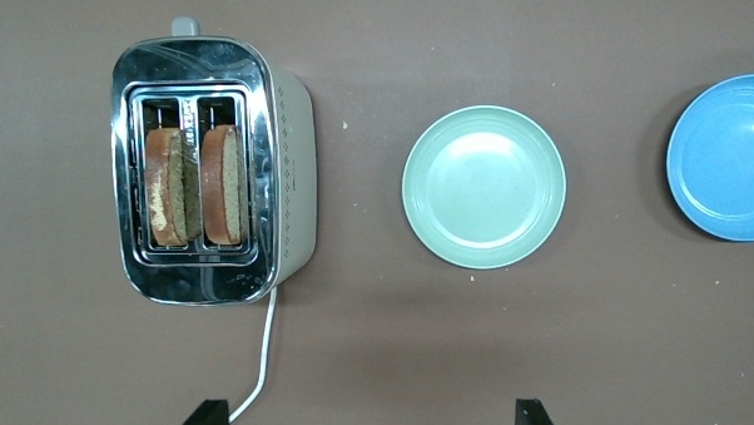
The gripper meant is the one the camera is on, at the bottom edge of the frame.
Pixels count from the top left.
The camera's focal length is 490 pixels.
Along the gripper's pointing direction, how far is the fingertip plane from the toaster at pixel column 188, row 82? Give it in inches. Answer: 11.1 inches or so.
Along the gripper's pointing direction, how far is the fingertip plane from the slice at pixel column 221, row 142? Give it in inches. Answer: 10.0 inches or so.
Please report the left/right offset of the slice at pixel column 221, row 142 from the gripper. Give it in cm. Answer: Around 14.5 centimeters left.
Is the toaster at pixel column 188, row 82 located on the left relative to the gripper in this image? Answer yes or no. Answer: Yes.
